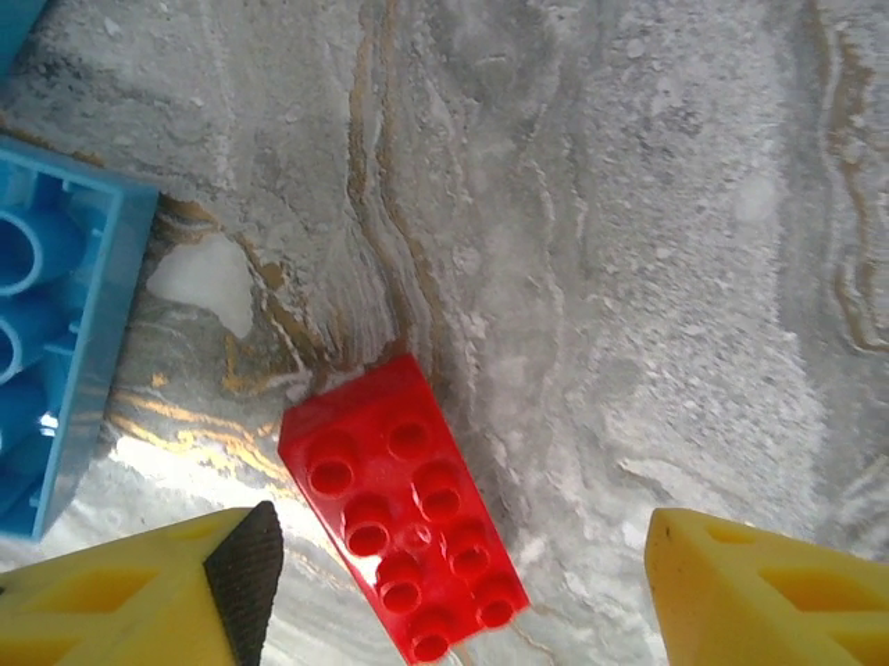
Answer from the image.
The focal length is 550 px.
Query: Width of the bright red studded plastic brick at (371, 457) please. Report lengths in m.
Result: 0.030 m
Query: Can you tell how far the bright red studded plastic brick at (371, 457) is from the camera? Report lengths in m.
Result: 0.106 m
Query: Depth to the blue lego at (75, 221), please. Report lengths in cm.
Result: 9.0 cm
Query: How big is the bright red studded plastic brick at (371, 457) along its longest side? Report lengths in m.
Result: 0.064 m
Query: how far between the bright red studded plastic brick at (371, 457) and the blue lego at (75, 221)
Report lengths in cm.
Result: 6.6 cm
